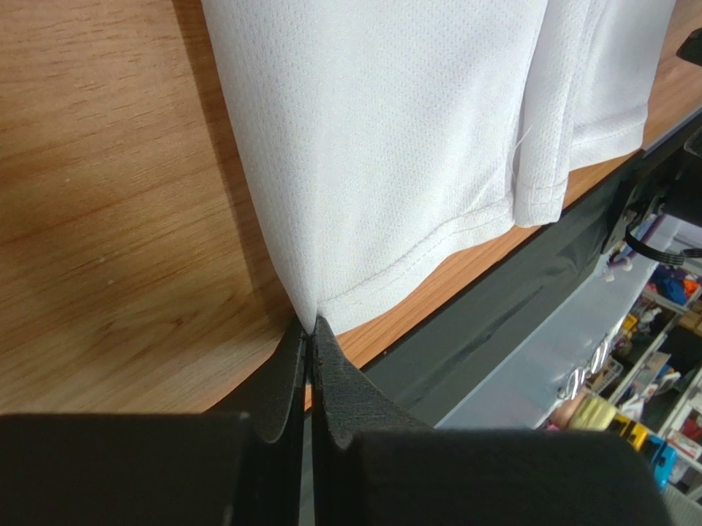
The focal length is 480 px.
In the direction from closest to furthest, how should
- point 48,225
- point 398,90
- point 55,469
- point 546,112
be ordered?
point 55,469, point 48,225, point 398,90, point 546,112

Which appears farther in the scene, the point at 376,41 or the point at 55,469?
the point at 376,41

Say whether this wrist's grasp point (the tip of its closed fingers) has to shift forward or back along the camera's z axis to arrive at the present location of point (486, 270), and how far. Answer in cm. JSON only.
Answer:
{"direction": "forward", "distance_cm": 10.5}

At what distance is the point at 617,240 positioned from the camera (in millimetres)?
401

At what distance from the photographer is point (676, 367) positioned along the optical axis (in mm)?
4465

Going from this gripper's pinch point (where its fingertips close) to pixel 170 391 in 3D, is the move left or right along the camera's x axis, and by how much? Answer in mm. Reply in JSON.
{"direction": "left", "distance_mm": 35}

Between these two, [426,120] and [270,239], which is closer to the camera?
[270,239]

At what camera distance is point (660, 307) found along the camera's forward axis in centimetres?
455.7

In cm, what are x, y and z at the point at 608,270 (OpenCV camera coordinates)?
(24.1, 0.7, 46.6)

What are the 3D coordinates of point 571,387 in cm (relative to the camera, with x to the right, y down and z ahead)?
(33.6, 19.2, 75.5)

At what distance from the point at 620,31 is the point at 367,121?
144 mm

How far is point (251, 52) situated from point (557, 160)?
14.6cm

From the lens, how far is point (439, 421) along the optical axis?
1.039 ft

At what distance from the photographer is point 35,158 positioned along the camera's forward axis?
0.07m

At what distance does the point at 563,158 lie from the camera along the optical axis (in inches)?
7.67

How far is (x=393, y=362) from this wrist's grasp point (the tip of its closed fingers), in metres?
0.08

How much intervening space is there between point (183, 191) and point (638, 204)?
37.3cm

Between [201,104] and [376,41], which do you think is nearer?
[201,104]

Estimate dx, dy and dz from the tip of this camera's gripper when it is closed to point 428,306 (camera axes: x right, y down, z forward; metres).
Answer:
(0.049, -0.001, 0.072)

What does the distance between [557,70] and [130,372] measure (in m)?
0.17

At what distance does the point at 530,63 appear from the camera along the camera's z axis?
0.539 ft

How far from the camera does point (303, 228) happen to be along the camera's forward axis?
11.7 cm

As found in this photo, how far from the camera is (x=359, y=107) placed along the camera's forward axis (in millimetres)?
116

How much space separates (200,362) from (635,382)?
5.05m

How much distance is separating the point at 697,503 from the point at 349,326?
4.75 m

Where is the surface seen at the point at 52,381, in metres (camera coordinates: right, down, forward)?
(-0.063, 0.025, 0.095)

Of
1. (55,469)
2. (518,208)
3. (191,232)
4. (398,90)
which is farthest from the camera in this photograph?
(518,208)
